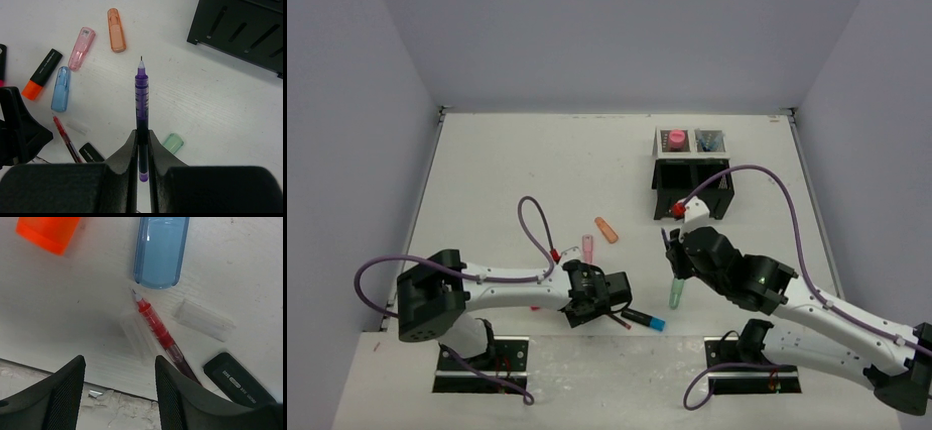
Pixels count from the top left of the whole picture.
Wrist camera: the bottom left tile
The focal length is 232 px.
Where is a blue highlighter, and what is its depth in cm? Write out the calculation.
Pixel: (162, 237)
Opposite edges: (138, 234), (185, 241)
Span in the image = √((185 − 138)² + (241 − 234)²) = 48 px
True span ≈ 2.6 cm
Depth = focal length × true span / span in the image = 232 × 2.6 / 48 = 12.6 cm
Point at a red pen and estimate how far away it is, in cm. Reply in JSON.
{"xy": [164, 342], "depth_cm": 16.4}
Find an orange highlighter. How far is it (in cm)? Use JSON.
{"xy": [54, 217], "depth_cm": 11.1}
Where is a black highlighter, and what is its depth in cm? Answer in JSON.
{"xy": [238, 383], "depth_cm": 18.2}
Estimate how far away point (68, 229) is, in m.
0.117
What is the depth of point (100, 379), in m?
0.184
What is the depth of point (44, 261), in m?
0.135
